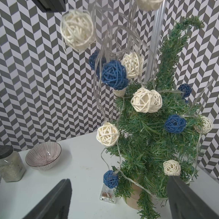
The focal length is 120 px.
the lights at pixel (146, 100) camera range: 189 mm
spatial distance the lights at pixel (146, 100) to the surface at (5, 59): 487 mm
the surface at (44, 137) to the surface at (61, 128) straight line: 89 mm
more distant: the surface at (73, 165) or the surface at (63, 181): the surface at (73, 165)
depth order the surface at (44, 137) vs the surface at (56, 31) - farther: the surface at (44, 137)
